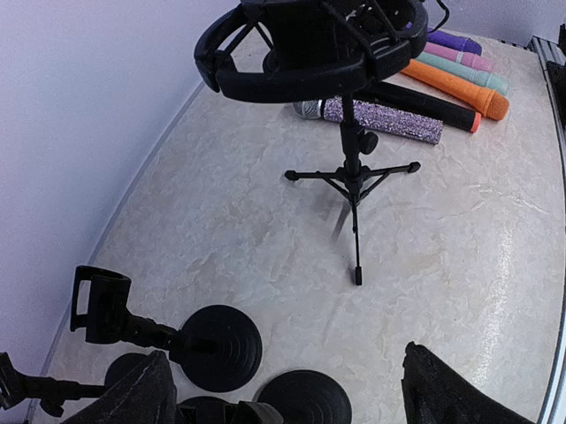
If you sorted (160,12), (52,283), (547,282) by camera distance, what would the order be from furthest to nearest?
(160,12)
(52,283)
(547,282)

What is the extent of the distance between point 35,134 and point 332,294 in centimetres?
48.0

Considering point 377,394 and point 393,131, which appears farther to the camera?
point 393,131

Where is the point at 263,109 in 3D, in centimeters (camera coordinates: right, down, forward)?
(-3.7, -18.5, 54.3)

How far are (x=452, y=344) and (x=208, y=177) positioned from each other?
42.6 cm

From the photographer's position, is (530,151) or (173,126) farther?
(173,126)

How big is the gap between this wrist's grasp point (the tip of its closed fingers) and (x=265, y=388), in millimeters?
275

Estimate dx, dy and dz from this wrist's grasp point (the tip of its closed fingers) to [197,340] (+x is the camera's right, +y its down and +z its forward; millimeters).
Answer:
(-98, 92, 227)

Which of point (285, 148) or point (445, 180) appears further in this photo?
point (285, 148)

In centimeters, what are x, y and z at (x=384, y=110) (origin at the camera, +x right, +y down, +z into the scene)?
(15.0, -15.2, 43.4)

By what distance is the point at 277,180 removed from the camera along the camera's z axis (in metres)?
0.463

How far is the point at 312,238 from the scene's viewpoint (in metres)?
0.407

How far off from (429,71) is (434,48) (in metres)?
0.079

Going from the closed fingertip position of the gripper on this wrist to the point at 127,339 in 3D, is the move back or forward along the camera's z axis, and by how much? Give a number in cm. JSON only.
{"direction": "forward", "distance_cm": 10.4}

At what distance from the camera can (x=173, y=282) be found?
42.2cm

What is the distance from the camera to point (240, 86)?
98 millimetres

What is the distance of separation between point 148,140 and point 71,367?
0.445 meters

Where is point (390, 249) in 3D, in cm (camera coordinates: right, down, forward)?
(13.4, 4.6, 37.6)

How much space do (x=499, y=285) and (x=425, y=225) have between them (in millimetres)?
126

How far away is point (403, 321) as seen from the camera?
331mm

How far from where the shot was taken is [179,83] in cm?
60.0

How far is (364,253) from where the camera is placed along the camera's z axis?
0.381 m

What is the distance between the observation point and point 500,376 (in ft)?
0.876

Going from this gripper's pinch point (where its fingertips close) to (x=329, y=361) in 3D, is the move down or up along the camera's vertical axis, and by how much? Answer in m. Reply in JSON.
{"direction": "down", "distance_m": 0.121}

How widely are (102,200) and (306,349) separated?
430mm

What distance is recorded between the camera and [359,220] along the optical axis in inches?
15.90

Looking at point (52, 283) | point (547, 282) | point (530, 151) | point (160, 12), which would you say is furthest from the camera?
point (160, 12)
